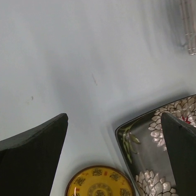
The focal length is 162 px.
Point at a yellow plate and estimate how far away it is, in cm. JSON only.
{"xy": [100, 183], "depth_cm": 34.9}
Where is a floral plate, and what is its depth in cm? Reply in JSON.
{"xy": [147, 148], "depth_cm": 33.8}
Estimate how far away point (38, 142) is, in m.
0.095
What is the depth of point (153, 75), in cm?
34.0
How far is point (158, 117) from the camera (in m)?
0.332
